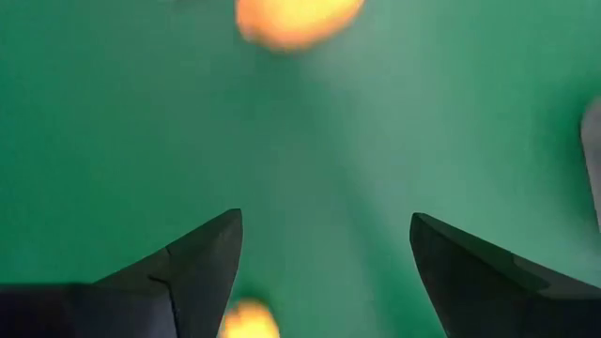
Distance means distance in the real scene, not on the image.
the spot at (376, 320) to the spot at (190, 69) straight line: 10.8 inches
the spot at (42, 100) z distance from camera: 8.0 inches
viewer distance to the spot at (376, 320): 11.6 inches
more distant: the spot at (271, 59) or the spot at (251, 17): the spot at (271, 59)
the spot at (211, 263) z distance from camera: 3.0 inches
